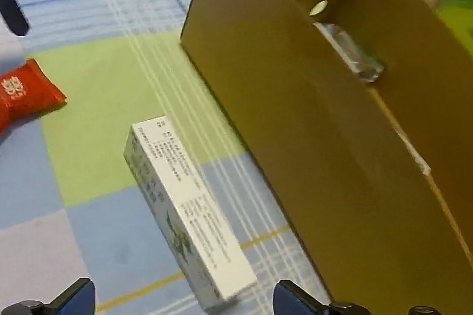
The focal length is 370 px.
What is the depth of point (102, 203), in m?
0.234
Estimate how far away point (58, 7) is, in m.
0.299
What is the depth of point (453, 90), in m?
0.284
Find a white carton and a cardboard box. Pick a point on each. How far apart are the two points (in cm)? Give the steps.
White carton: at (187, 212), depth ≈ 20.7 cm
Cardboard box: at (348, 150), depth ≈ 19.5 cm
Gap across the image ≈ 9.8 cm
Depth gap = 20.7 − 19.5 = 1.2 cm
Total distance = √(gap across the image² + depth gap²) = √(9.8² + 1.2²) = 9.9 cm
